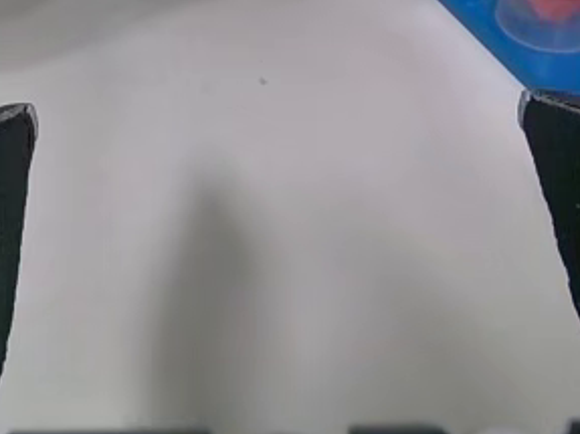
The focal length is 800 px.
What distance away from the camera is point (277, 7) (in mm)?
215

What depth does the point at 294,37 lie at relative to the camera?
20.7 centimetres

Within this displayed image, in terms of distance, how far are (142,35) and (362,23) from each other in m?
0.059

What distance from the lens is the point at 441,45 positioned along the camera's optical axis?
20.7 centimetres

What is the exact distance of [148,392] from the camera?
14.2cm

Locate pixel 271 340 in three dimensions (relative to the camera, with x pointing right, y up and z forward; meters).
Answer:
(-0.004, -0.022, 0.149)

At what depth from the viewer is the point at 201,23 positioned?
8.25 inches

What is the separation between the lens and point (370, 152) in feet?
0.592

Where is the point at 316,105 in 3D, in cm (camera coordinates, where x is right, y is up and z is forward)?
(0.6, 2.7, 19.0)

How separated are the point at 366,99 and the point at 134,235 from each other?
6.6 centimetres

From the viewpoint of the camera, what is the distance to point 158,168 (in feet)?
0.577

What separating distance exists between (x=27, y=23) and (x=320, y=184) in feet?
0.317

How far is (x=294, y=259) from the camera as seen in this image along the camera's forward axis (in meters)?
0.161

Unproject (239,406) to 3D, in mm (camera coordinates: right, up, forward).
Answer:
(-9, -32, 141)

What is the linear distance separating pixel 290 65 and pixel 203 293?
0.231 ft

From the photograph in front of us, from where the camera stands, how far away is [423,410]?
14.0 centimetres

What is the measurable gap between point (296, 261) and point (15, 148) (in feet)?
0.258
